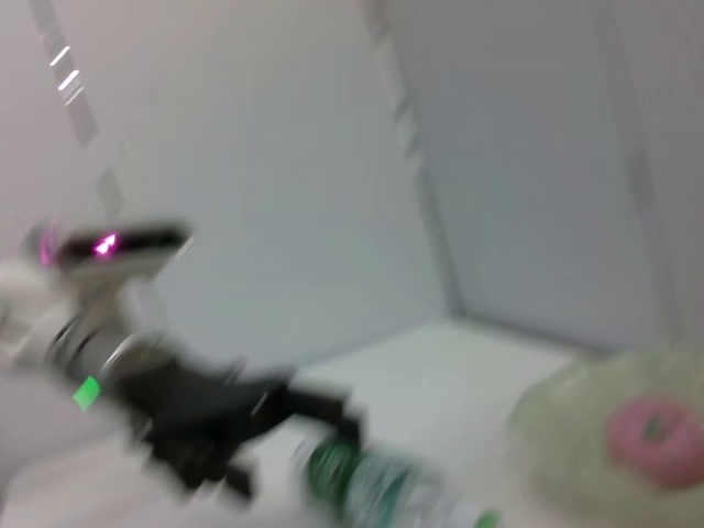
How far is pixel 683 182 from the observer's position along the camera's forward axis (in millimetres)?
532

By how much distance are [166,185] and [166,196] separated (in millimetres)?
13

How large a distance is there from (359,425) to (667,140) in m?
0.329

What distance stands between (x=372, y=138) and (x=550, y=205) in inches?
11.86

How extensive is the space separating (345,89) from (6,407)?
0.566 meters

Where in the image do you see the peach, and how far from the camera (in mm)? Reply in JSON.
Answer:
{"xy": [660, 441], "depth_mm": 435}

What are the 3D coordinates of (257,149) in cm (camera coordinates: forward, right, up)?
(84.9, -12.9, 14.9)

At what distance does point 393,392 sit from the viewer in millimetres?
740

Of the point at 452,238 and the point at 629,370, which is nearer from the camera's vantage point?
the point at 629,370

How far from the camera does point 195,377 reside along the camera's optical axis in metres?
0.463

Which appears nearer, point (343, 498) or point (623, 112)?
point (343, 498)

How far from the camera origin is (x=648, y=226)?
58.1 centimetres

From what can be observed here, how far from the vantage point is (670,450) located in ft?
1.411

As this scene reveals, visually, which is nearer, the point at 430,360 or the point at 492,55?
the point at 492,55

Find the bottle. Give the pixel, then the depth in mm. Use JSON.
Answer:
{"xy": [385, 484], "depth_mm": 436}

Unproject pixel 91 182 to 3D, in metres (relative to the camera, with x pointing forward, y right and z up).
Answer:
(0.780, -0.311, 0.097)

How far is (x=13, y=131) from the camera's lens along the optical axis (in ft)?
2.445

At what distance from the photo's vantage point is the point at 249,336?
87.1cm

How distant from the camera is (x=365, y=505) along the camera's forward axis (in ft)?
1.434
